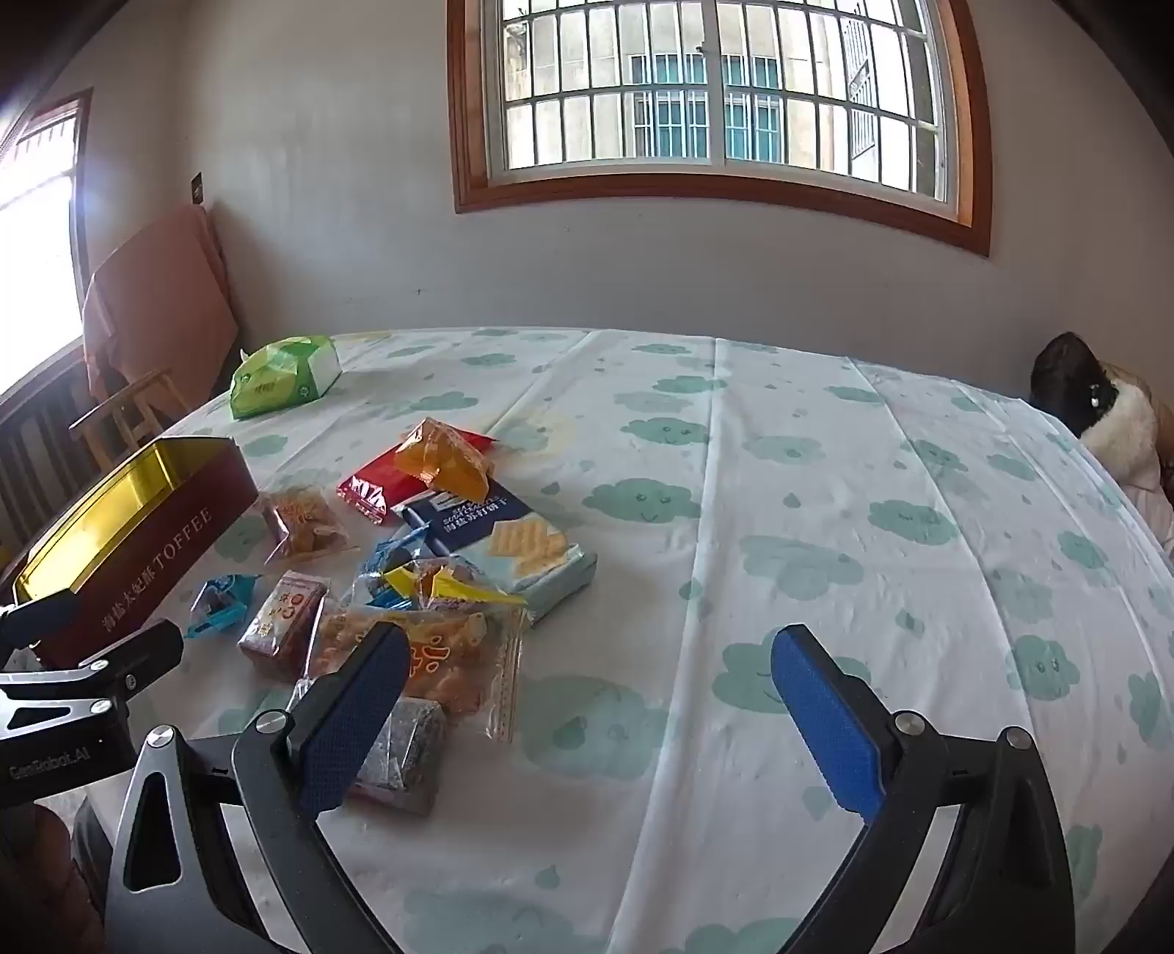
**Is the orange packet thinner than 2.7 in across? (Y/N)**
Y

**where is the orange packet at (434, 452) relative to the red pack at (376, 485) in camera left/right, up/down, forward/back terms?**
2.0 in to the right, 0.7 in up and 1.0 in back

